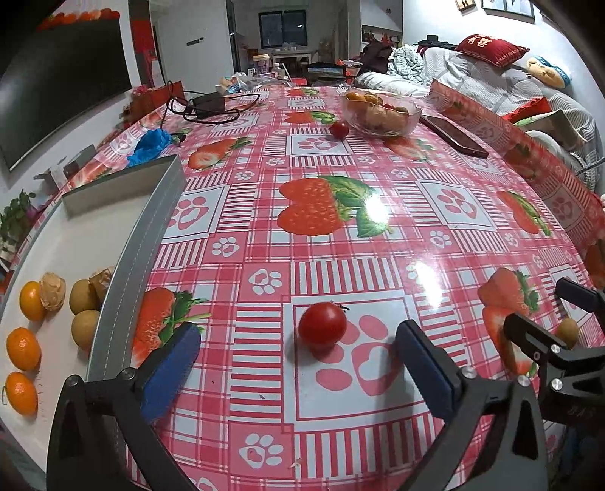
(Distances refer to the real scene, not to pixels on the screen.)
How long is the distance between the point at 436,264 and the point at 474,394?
105mm

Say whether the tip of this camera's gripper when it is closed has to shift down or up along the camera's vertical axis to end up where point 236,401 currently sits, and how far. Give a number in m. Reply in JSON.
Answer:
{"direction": "down", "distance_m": 0.033}

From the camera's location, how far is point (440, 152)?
0.841 feet

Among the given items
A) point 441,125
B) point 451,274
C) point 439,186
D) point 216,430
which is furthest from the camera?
point 441,125

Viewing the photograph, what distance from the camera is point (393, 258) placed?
14.3 centimetres

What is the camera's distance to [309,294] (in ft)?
0.425

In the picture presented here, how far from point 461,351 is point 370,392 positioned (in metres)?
0.059

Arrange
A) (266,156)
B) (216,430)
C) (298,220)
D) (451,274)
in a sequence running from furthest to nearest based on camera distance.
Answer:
(266,156) > (298,220) > (451,274) > (216,430)

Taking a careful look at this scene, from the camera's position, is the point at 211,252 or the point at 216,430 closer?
the point at 216,430

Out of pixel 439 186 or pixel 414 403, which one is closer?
pixel 414 403

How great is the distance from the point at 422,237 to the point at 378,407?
120 millimetres

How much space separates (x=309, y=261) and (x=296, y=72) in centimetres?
535.3

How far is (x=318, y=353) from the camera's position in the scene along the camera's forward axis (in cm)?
10.8

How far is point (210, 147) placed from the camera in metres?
0.275

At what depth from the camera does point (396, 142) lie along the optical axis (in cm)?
26.7

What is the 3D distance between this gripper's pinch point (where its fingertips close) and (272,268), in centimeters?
3.4

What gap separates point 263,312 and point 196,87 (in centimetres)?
480.1

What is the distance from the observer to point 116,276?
0.101 m

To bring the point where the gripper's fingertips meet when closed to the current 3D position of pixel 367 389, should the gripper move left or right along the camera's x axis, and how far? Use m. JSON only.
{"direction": "right", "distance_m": 0.034}

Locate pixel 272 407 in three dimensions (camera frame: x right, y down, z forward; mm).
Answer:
(-11, 69, 91)

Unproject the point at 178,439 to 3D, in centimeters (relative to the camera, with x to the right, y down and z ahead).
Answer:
(-5.8, 8.9, 7.7)

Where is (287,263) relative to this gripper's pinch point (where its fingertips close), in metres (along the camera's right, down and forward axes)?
(-0.006, -0.031, 0.014)

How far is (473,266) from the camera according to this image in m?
0.134

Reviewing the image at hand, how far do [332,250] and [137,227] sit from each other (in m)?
0.131

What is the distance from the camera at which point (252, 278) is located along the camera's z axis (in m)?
0.138

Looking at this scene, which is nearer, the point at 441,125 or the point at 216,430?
the point at 216,430

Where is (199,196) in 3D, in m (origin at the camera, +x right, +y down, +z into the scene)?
(-0.091, -0.057, 0.199)
